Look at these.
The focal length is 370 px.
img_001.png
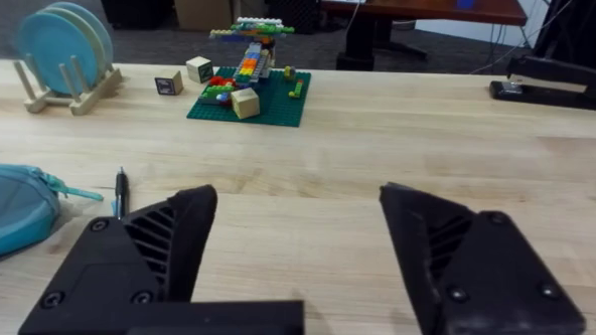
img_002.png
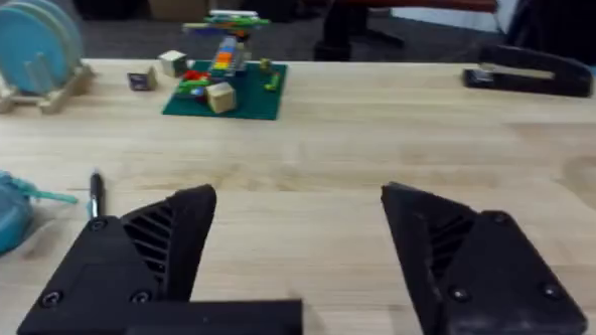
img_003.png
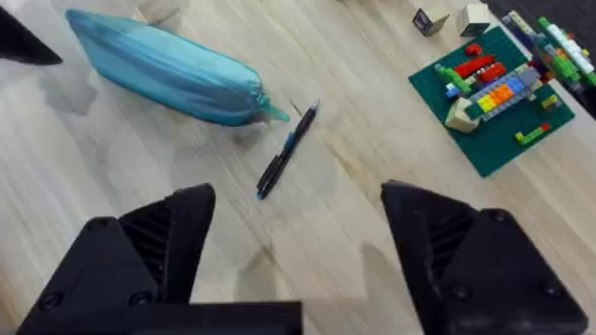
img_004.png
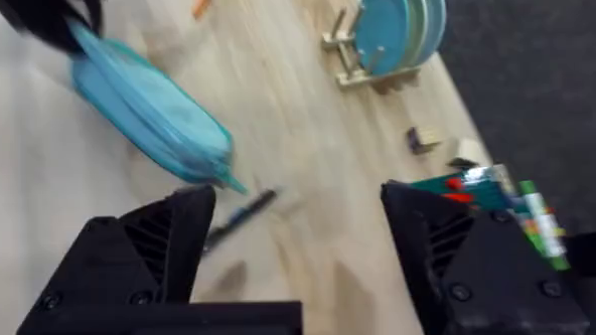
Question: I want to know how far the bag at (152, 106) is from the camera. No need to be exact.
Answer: ~14 inches

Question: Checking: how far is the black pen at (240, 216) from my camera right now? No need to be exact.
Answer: ~17 inches

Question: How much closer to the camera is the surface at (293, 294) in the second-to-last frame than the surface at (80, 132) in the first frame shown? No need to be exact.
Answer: 3 inches

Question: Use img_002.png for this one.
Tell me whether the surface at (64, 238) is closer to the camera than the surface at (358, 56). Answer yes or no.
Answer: Yes

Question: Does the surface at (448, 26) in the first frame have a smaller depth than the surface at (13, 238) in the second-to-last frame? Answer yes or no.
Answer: No

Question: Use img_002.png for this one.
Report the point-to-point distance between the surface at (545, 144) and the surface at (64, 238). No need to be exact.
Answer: ~22 inches

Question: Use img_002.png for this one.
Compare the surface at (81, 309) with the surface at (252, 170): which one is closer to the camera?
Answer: The surface at (81, 309)

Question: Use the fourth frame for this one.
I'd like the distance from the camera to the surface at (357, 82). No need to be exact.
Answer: ~20 inches

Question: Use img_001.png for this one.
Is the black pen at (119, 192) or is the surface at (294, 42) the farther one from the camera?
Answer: The surface at (294, 42)

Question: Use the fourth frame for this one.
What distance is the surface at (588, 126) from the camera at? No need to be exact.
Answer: ~66 inches

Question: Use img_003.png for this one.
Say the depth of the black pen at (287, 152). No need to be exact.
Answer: ~18 inches

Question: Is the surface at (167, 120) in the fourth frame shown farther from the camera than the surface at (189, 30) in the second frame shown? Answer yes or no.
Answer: No

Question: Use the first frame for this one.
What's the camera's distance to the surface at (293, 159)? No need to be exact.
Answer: ~18 inches

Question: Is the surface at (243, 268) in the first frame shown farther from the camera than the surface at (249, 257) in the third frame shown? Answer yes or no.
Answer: No

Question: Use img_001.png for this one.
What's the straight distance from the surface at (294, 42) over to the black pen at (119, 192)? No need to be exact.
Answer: ~107 inches

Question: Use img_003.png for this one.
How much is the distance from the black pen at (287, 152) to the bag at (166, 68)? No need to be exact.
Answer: ~6 inches

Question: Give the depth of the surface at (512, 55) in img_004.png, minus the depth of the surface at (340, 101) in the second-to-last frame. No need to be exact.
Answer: 50 inches

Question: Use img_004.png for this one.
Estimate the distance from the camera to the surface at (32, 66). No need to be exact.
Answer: ~18 inches

